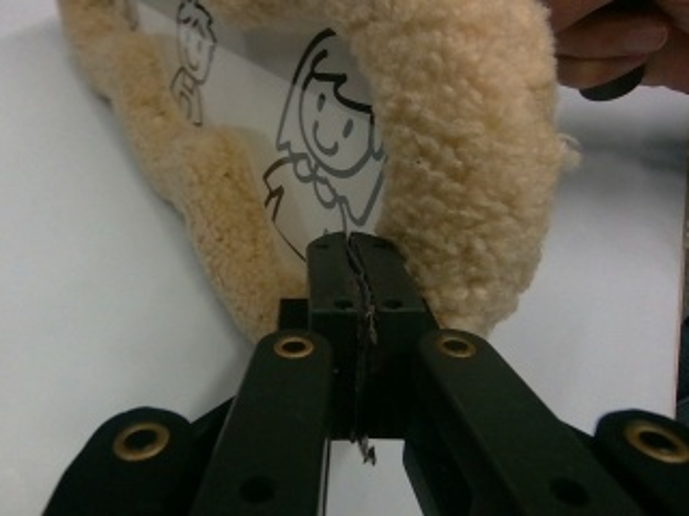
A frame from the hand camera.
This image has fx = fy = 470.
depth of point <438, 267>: 9.6 centimetres
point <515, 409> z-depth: 6.2 centimetres
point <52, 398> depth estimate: 14.1 centimetres
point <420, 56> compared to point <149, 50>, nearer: Point <420, 56>
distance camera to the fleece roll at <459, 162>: 8.8 centimetres
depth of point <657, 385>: 17.3 centimetres
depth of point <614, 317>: 19.0 centimetres
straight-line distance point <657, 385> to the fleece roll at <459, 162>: 13.7 centimetres
